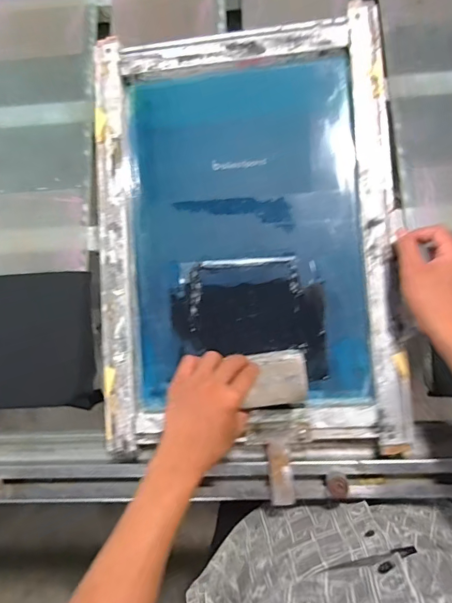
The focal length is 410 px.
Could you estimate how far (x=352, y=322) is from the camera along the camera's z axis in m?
0.53

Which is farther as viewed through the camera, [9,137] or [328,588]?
[9,137]

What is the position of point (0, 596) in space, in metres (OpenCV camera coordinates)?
(-0.628, 0.819, 1.276)

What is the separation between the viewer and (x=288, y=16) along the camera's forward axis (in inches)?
24.22

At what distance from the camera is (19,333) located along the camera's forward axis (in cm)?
63.8

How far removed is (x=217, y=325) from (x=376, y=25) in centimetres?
43.8

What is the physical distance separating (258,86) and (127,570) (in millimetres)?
549

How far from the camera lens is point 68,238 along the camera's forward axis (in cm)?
63.8

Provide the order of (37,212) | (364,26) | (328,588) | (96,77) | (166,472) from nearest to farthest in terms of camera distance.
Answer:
1. (328,588)
2. (166,472)
3. (364,26)
4. (96,77)
5. (37,212)

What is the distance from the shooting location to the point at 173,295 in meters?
0.58

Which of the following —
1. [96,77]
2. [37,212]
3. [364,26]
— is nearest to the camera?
[364,26]

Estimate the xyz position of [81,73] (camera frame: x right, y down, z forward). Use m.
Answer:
(-0.236, -0.374, 0.661)

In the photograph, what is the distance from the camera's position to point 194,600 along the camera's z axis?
1.570 ft

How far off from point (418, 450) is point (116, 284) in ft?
1.48

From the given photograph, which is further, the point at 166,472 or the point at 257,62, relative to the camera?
the point at 257,62

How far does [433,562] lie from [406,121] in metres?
0.54

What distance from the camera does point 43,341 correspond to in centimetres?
63.3

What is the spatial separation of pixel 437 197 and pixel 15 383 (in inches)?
26.06

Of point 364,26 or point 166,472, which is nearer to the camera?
point 166,472

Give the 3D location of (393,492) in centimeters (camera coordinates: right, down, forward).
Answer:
(21.2, 23.9, 52.7)

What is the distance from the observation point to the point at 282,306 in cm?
54.7

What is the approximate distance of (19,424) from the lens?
136.6 centimetres

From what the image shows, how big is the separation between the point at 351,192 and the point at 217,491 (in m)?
0.43
